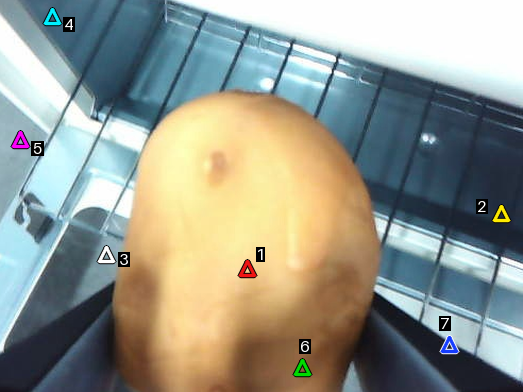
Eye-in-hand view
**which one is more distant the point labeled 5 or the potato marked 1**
The point labeled 5

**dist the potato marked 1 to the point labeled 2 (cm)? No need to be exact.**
21 centimeters

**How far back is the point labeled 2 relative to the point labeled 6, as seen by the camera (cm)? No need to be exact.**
16 centimeters

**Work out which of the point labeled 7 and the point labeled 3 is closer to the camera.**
The point labeled 7

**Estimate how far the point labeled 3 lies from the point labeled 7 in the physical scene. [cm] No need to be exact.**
23 centimeters

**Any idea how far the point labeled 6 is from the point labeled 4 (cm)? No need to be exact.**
17 centimeters

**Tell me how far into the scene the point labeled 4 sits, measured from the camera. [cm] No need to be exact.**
19 centimeters

